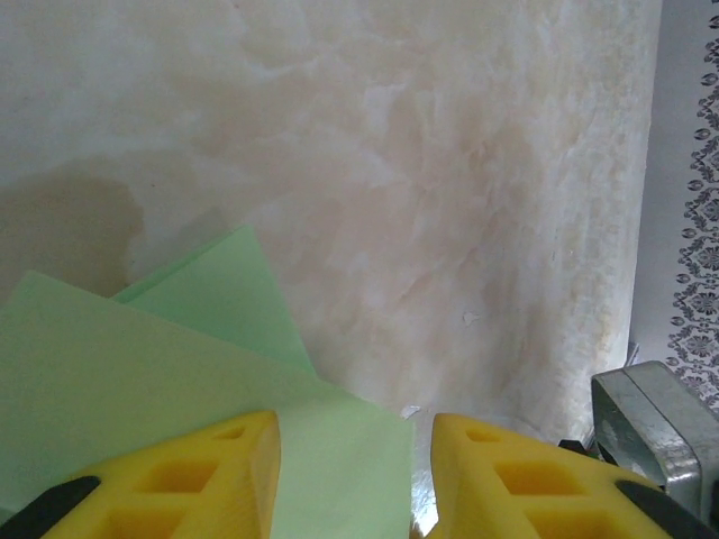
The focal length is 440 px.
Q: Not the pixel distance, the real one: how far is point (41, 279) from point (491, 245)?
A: Estimated: 17.7cm.
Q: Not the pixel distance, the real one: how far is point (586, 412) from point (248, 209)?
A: Estimated: 42.3cm.
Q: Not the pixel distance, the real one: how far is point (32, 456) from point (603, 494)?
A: Estimated: 8.1cm.
